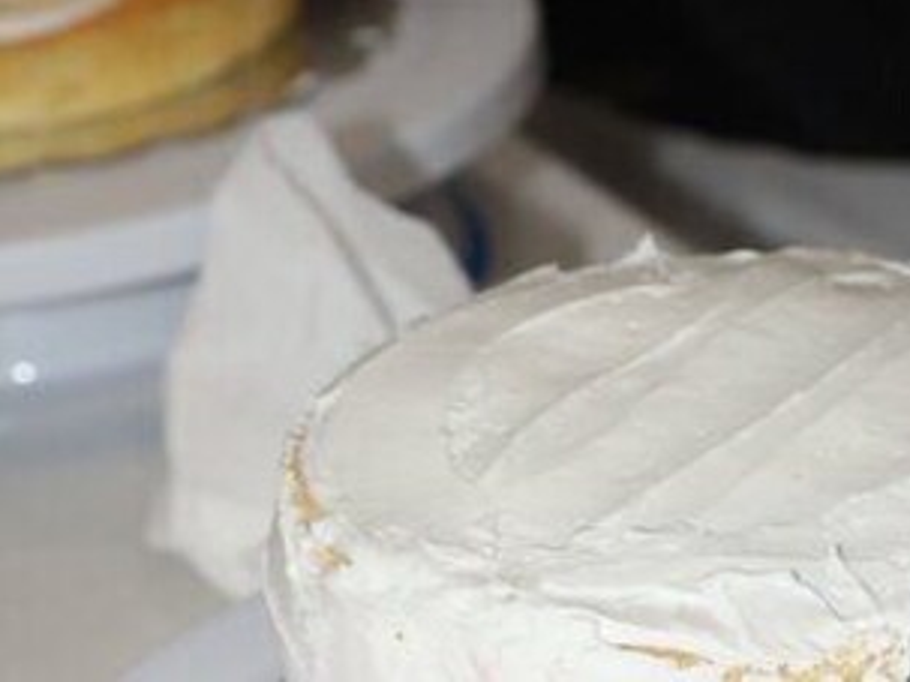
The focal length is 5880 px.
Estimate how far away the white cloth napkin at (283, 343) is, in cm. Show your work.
Endpoints: (404, 210), (159, 548)
True span ≈ 7.9 cm
Span in the image = √((404 - 159)² + (548 - 210)²) = 417 px
Depth = focal length × true span / span in the image = 5880 × 7.9 / 417 = 111.4 cm
